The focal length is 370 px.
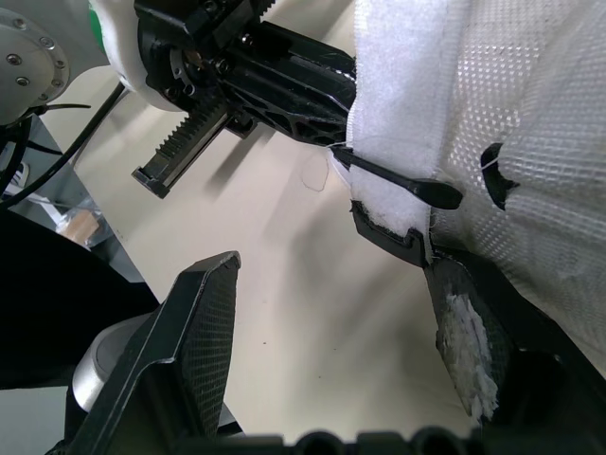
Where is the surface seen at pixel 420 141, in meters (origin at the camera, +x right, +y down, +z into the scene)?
(0.024, -0.018, 0.076)

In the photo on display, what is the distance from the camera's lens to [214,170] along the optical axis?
7.65 inches

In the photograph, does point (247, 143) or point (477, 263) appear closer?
point (477, 263)

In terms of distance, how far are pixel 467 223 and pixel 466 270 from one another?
1.1cm

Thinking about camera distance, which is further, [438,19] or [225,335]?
[225,335]

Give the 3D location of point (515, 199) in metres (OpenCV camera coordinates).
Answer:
(0.039, -0.006, 0.068)

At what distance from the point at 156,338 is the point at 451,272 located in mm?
63

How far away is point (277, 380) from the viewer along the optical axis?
140 mm

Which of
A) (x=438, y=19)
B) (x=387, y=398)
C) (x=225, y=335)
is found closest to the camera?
(x=438, y=19)

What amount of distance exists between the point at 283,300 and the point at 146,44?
4.25 inches

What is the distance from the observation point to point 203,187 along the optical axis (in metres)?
0.194

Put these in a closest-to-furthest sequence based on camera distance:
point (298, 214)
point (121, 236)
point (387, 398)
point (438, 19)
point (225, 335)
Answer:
1. point (438, 19)
2. point (225, 335)
3. point (387, 398)
4. point (298, 214)
5. point (121, 236)

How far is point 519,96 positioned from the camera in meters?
0.066

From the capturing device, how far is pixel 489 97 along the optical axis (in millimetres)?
69

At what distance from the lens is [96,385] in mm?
303

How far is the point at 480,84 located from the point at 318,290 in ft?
0.313

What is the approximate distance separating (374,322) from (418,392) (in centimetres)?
2.6

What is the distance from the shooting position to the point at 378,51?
74mm

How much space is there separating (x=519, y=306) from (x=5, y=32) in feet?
0.692

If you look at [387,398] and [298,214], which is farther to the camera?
[298,214]

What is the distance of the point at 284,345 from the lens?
14.3 cm

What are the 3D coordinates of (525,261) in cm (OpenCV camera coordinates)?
(4.5, 0.6, 7.5)

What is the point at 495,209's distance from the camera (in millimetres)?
73
